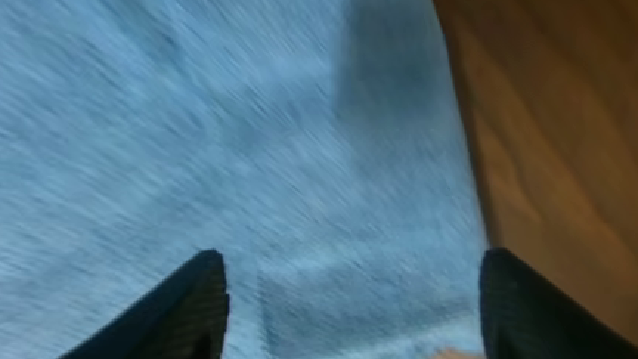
Operator: what's the side-to-side gap from the fingers to the blue cloth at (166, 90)
Give it in centimetres. Digits only. Count right as positive.
Robot: -5.5
Operator: Would the gripper still be short of the blue cloth after advancing 8 cm in the direction it points?
Robot: No
Operator: As seen by the hand camera, should the hand move up or down to line up on the blue cloth?
Robot: up
